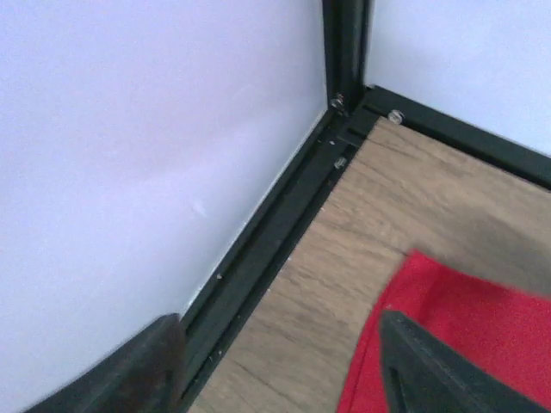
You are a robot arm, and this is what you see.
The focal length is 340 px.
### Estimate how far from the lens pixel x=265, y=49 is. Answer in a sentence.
Looking through the camera, pixel x=265, y=49 is about 8.7 in away.

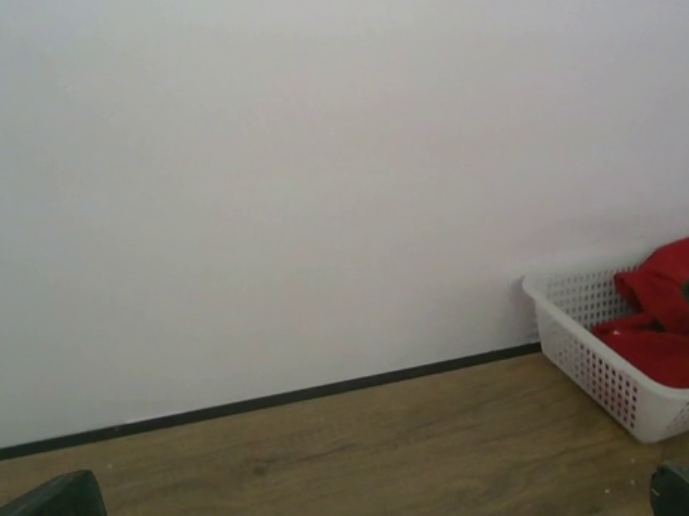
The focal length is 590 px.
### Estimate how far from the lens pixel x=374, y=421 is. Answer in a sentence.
Looking through the camera, pixel x=374, y=421 is about 25.7 in away.

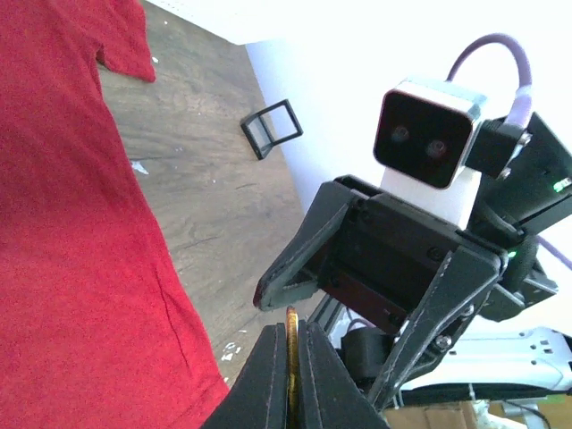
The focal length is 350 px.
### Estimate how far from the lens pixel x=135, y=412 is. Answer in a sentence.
Looking through the camera, pixel x=135, y=412 is about 10.7 in away.

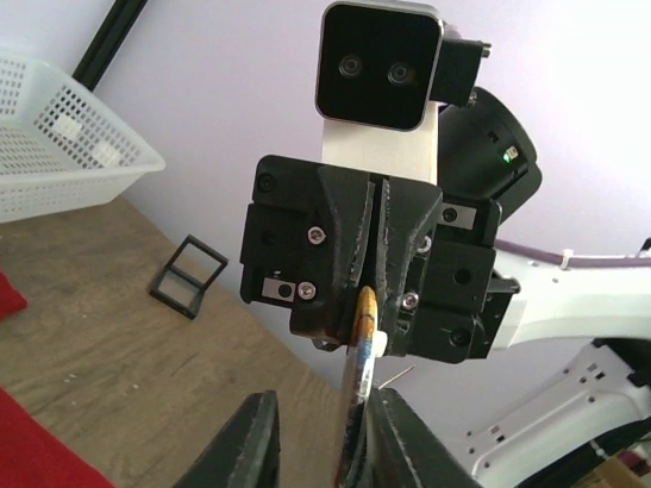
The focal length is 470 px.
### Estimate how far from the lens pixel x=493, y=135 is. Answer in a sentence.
Looking through the camera, pixel x=493, y=135 is about 9.9 in away.

